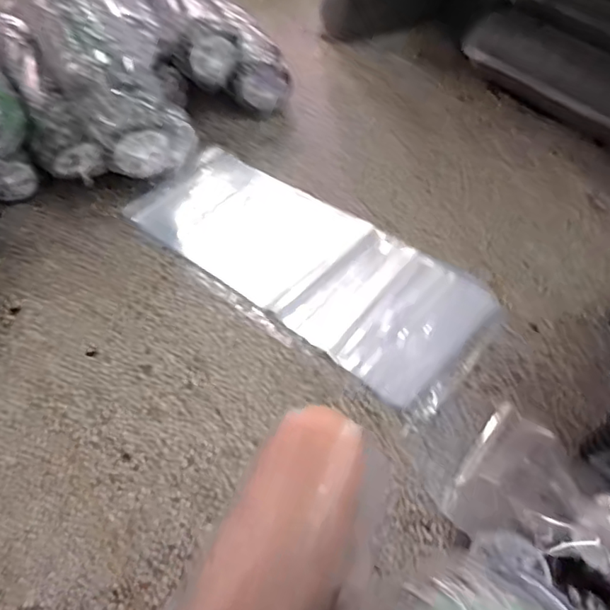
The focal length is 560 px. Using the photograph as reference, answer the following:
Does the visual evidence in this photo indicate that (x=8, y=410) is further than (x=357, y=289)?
No

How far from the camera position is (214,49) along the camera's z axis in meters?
1.435

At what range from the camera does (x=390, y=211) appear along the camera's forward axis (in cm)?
139.0

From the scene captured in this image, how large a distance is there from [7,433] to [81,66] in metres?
0.767

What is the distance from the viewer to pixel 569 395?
106.3cm

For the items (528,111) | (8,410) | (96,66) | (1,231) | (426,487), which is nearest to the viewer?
(426,487)

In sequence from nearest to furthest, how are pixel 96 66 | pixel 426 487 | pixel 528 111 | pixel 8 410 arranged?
pixel 426 487, pixel 8 410, pixel 96 66, pixel 528 111

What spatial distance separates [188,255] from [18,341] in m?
0.394

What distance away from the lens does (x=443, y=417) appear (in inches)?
40.13

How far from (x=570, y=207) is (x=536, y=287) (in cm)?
31.1

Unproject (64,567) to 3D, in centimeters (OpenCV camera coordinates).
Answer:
(-37.6, 40.9, 87.9)

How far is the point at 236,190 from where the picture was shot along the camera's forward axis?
1.446m

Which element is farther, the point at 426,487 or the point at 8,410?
the point at 8,410

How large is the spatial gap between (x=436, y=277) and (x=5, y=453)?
91.5 cm

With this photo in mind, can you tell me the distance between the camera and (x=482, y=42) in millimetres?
1650

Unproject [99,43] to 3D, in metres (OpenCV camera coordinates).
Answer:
(-0.448, -0.570, 1.228)

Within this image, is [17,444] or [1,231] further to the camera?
[1,231]

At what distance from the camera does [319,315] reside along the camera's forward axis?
1.150m

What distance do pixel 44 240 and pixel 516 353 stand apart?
1.079 meters

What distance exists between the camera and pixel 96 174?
1.347 metres

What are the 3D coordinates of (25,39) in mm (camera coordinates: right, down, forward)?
(-692, -655, 1393)

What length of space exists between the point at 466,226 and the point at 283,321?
1.785ft

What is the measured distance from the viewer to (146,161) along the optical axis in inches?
48.17
